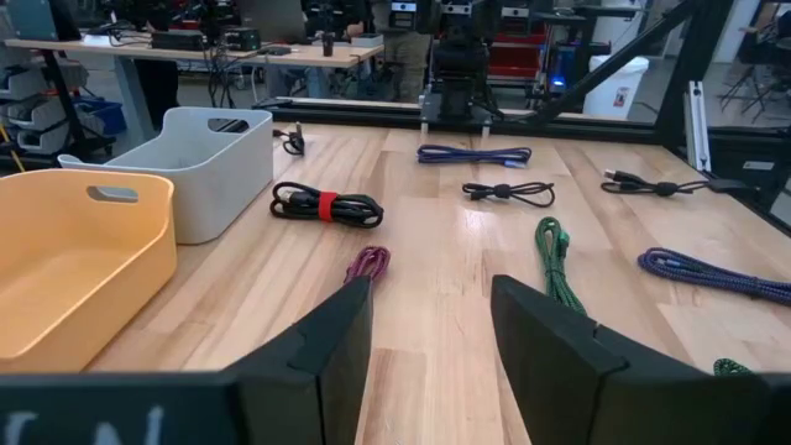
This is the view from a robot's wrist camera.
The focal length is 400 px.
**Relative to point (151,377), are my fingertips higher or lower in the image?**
Higher

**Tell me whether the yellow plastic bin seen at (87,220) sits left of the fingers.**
Yes

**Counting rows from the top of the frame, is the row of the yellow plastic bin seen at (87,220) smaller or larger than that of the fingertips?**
Smaller

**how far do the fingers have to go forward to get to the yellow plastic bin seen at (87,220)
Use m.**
Roughly 0.235 metres

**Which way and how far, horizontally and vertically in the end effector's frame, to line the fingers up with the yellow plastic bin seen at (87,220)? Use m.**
Left by 0.289 metres; down by 0.061 metres

